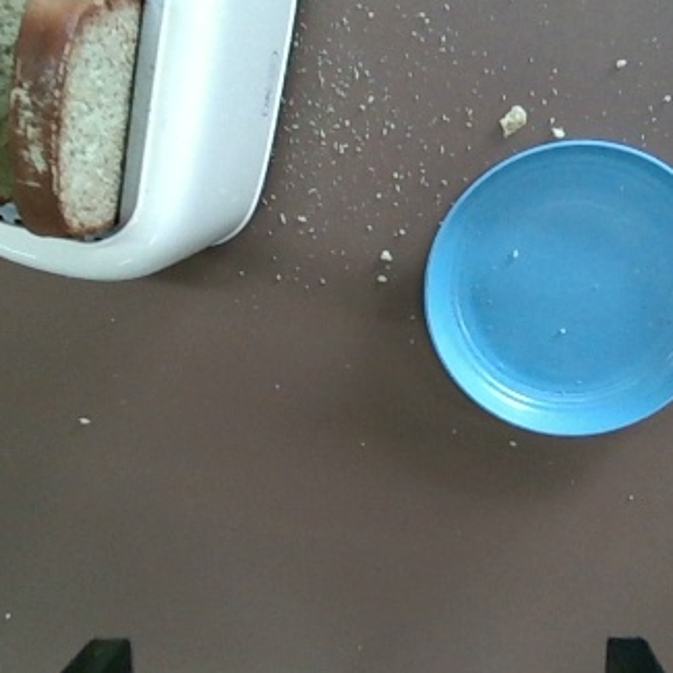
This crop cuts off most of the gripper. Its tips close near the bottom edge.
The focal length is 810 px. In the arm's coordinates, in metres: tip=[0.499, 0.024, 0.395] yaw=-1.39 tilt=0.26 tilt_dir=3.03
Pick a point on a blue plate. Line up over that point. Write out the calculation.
Blue plate: pixel (578, 266)
Spot straight below the gripper: (449, 256)
Offset right in the image ~ 0.085 m
Offset up in the image ~ -0.009 m
Image right, in the arm's axes = (cos(yaw), sin(yaw)) = (cos(-1.39), sin(-1.39)) = (0.180, -0.984)
Image up, in the arm's axes = (-sin(yaw), cos(yaw)) = (0.984, 0.180)
Move = offset right * image right + offset up * image up = 0.085 * (0.180, -0.984) + (-0.009) * (0.984, 0.180) = (0.006, -0.085) m
New position = tip + move = (0.499, 0.024) + (0.006, -0.085) = (0.505, -0.061) m
Distance to move = sqrt(0.006**2 + (-0.085)**2) = 0.085 m
Already lined up (within 0.02 m)? 0.085 >= 0.02, so no
